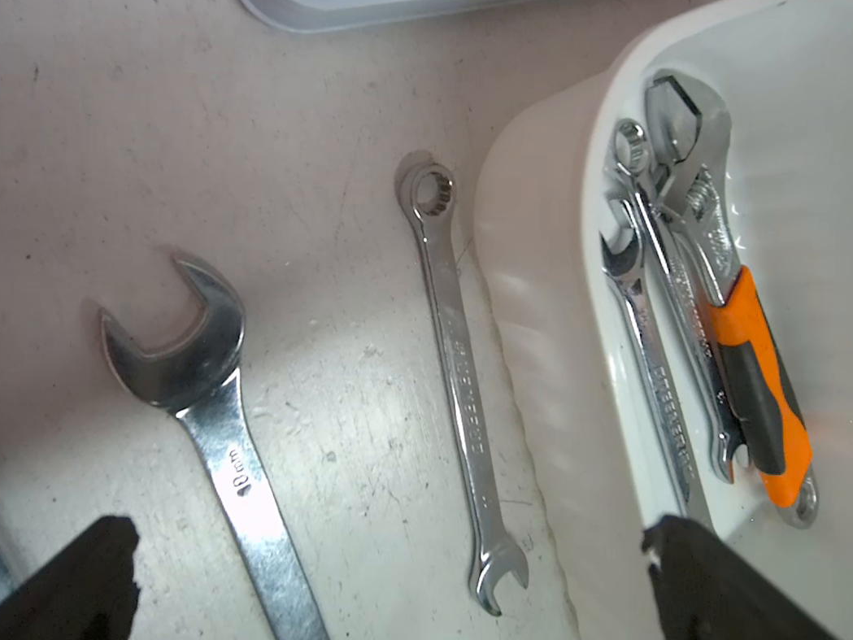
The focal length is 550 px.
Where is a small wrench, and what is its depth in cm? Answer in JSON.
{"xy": [426, 186], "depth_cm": 17.9}
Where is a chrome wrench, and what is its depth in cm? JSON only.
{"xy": [182, 376], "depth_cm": 14.5}
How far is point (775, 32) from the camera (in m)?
0.193
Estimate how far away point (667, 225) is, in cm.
23.0
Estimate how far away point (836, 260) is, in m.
0.232
